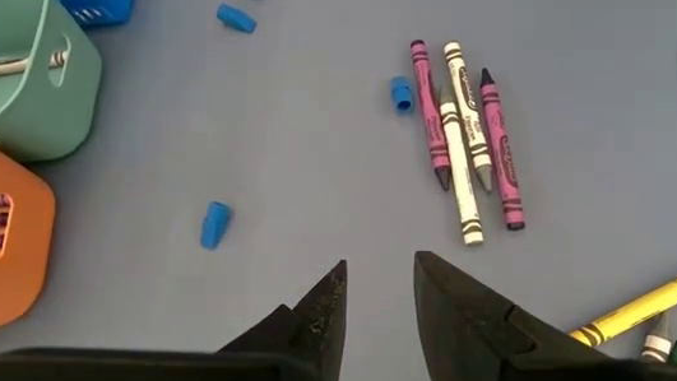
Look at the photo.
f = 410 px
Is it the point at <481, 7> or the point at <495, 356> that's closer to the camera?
the point at <495, 356>

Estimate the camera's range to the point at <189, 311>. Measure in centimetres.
21.2 centimeters

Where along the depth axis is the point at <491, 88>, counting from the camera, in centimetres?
22.2 centimeters

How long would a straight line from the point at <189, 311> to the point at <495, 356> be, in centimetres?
18.6 centimeters

